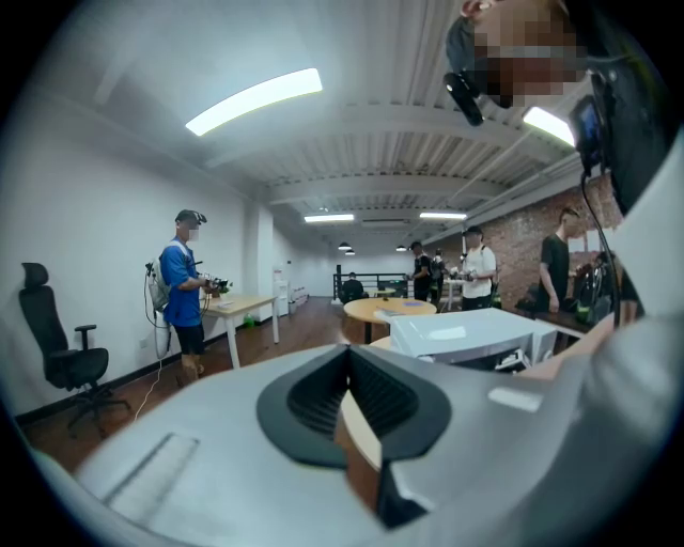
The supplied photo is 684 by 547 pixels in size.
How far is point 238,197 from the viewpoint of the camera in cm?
252.3

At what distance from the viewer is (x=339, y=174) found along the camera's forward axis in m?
2.708

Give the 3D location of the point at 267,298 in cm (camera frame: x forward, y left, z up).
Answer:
(200.9, 98.1, -42.2)

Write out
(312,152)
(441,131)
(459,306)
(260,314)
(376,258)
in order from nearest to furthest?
1. (441,131)
2. (312,152)
3. (260,314)
4. (459,306)
5. (376,258)

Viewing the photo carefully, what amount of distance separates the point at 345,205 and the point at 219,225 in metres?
3.064

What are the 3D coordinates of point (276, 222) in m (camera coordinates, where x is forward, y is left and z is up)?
(3.813, 1.640, 1.119)

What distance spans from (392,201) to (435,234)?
208.2 cm

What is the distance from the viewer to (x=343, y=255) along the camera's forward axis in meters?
5.110

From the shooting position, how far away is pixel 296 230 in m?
4.859

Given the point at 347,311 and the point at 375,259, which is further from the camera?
the point at 375,259

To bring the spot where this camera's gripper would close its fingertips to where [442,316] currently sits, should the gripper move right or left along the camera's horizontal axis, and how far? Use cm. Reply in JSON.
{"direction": "right", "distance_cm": 33.9}

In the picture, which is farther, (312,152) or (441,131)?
(312,152)

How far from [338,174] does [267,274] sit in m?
2.391

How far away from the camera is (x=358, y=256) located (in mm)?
5030

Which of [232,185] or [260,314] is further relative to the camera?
[260,314]

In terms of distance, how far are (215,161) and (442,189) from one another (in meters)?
3.684

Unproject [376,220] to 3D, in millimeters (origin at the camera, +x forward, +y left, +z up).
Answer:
(4524, -1031, 1357)

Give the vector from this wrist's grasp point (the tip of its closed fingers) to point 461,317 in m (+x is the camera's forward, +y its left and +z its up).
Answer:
(0.339, -0.391, -0.116)

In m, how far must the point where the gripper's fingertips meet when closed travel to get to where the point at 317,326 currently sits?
3.141

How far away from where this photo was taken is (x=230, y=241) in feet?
8.009

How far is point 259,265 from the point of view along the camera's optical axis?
2881mm

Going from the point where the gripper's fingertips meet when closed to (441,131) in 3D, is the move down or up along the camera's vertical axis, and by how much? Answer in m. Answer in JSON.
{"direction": "up", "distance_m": 1.485}

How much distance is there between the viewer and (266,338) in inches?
95.16

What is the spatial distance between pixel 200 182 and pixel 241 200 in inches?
37.04

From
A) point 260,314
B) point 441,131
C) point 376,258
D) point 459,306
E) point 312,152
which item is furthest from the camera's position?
point 376,258

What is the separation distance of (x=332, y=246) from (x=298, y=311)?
7.598ft

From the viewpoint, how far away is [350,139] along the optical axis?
1.820 m
